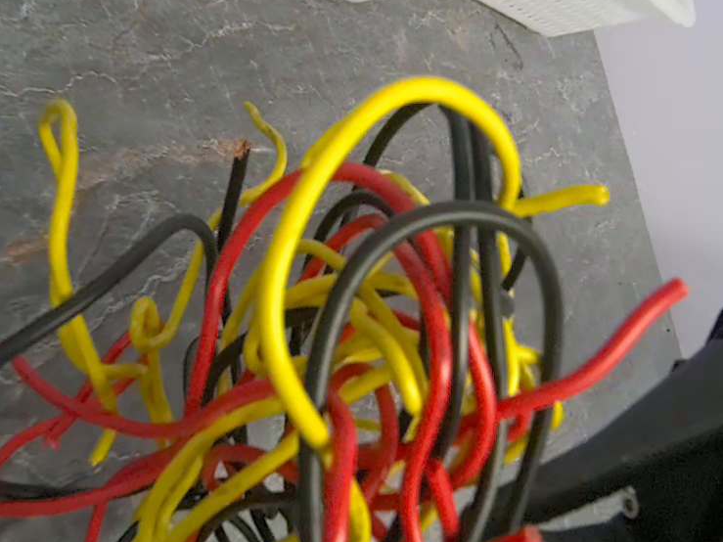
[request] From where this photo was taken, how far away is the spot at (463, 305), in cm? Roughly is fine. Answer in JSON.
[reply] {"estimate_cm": 10}
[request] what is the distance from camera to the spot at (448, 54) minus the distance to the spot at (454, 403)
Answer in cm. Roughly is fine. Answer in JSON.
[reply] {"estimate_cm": 32}
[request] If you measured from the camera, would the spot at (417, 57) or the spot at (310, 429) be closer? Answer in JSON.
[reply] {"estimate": "spot at (310, 429)"}
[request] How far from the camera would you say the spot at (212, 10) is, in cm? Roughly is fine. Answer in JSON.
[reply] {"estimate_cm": 27}
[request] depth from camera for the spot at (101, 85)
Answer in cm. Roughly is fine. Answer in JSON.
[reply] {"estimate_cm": 22}
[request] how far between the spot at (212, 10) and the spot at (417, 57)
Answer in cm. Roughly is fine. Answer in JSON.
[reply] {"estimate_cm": 16}
